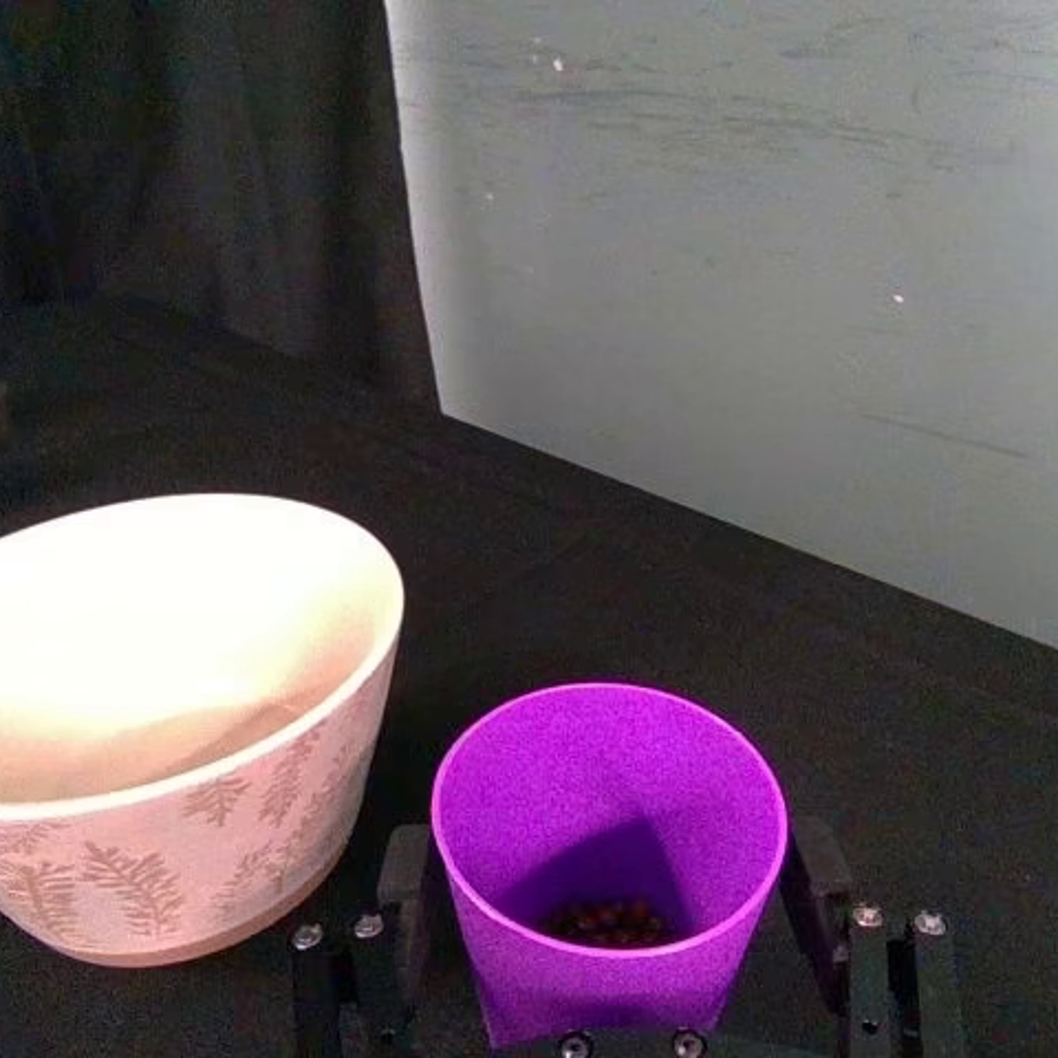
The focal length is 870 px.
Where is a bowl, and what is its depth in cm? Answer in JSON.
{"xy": [135, 847], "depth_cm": 17.4}
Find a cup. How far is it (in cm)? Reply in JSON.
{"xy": [607, 823], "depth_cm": 20.1}
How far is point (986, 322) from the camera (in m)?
0.584
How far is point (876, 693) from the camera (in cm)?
31.2
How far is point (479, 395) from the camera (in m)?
0.963
